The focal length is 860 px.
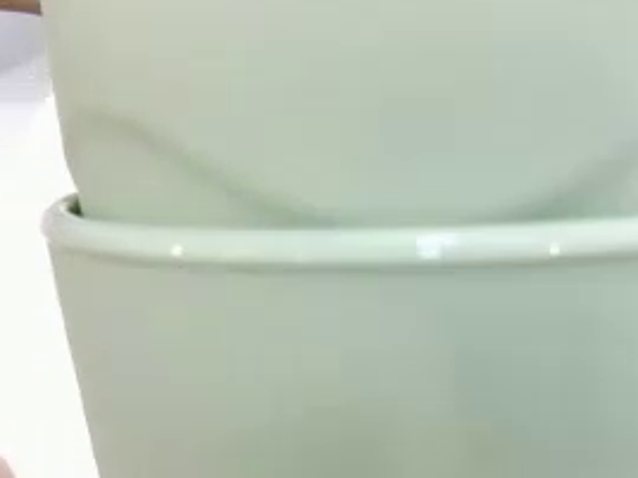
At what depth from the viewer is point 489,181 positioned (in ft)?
0.20

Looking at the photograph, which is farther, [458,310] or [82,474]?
[82,474]

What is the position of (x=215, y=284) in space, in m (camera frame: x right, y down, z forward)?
(-0.008, 0.003, 0.063)

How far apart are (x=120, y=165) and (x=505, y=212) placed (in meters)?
0.03

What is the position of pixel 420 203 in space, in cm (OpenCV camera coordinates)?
(0.7, -0.3, 6.1)

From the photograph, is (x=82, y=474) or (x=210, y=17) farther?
(x=82, y=474)

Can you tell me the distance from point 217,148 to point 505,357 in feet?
0.09

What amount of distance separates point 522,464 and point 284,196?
0.03 metres

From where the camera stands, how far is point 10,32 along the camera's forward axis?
2767 mm

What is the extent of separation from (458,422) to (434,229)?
14mm

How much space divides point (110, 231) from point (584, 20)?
0.04m

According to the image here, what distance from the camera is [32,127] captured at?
4.627 ft

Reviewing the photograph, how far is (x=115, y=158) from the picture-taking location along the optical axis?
0.07 metres

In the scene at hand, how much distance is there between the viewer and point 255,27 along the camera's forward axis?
2.35 inches

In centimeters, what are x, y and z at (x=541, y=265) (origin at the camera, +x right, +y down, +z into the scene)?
(1.5, 0.2, 5.9)

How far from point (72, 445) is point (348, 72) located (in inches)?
22.68

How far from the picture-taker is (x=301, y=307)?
0.06m

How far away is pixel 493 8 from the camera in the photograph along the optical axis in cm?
5.7

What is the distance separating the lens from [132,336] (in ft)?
0.23

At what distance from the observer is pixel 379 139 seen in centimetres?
6.0
